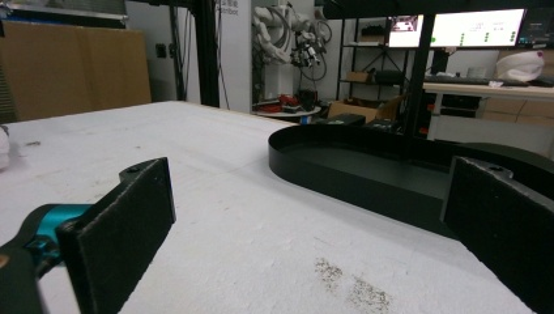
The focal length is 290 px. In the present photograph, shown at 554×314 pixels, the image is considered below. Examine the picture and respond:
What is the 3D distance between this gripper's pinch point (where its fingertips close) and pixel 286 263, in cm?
10.1

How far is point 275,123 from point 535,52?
1524mm

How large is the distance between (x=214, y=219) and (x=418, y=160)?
262 mm

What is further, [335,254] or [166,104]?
[166,104]

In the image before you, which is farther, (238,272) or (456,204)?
(238,272)

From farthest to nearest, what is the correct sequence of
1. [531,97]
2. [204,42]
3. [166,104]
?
[204,42] > [531,97] > [166,104]

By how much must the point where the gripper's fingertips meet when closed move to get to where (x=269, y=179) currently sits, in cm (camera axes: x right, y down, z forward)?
(-1.6, 1.9, 19.8)

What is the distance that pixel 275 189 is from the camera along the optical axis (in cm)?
29.0

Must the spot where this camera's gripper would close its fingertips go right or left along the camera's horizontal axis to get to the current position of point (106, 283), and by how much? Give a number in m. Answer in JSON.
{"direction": "left", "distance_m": 0.043}

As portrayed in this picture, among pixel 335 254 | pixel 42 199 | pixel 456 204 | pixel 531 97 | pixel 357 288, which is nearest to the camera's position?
pixel 456 204

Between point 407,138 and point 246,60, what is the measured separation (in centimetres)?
249.6

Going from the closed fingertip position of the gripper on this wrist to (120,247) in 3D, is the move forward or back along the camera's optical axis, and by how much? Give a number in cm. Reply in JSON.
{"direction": "back", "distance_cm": 5.0}

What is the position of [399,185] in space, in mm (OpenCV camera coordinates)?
(130, 30, 301)

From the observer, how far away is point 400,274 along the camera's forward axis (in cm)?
18.1

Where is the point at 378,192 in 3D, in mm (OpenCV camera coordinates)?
(86, 31, 241)

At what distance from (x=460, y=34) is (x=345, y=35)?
2197mm

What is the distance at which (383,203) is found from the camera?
242 millimetres

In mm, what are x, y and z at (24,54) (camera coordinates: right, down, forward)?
(-1343, -544, 1502)

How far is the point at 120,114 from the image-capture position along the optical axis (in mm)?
607

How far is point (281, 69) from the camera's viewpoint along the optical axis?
3375mm

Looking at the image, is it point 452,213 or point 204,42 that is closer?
point 452,213

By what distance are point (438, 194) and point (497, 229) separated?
23.2 centimetres

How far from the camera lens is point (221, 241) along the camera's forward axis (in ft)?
0.692

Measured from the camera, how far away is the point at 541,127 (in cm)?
152.0

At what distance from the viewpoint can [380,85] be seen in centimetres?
324.2

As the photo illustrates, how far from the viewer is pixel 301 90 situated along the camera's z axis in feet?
12.409

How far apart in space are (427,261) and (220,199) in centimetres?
17.7
